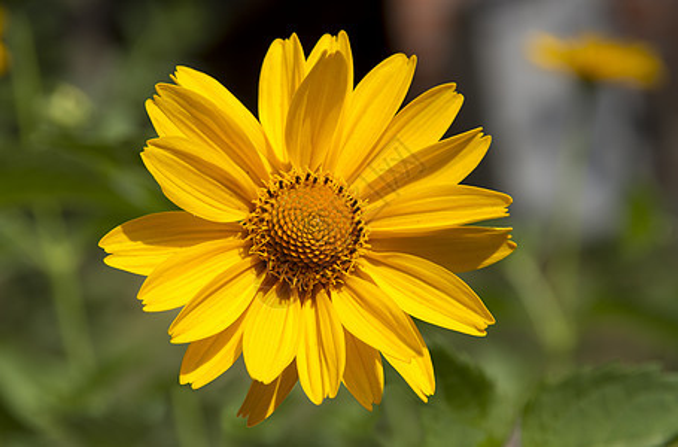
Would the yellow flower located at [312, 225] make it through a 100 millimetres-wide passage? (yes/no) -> yes
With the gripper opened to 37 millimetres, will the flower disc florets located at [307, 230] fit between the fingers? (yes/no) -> yes
